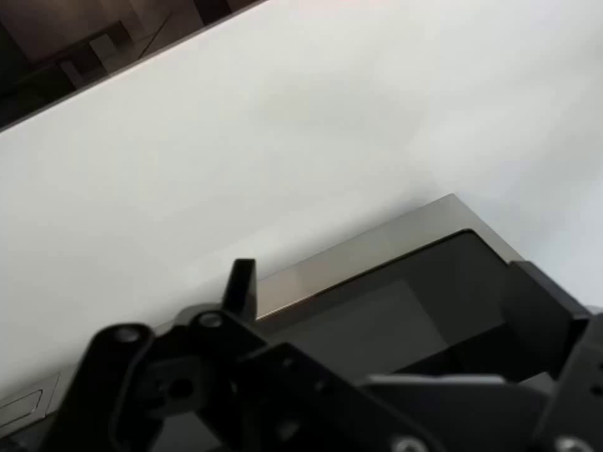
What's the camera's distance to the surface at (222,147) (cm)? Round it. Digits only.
45

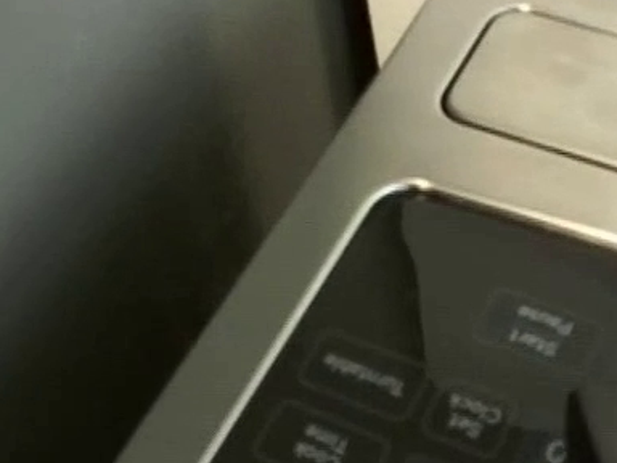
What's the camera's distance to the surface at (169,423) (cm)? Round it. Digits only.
20

